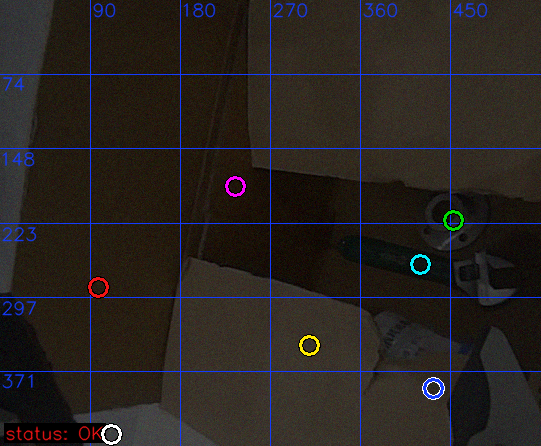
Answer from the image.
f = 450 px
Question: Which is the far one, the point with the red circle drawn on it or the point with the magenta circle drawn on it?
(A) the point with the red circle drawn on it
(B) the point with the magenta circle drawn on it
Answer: B

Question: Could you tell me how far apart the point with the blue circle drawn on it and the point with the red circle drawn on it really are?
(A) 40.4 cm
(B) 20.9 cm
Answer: B

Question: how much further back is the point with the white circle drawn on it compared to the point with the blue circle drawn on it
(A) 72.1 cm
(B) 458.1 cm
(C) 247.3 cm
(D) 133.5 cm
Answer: D

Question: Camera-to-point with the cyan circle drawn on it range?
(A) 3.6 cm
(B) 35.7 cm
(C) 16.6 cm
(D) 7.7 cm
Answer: B

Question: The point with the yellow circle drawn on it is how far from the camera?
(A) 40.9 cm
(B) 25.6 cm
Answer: B

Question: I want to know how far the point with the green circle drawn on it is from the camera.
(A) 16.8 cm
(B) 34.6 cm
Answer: B

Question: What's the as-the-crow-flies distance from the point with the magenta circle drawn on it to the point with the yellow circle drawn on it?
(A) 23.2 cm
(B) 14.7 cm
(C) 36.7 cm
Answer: B

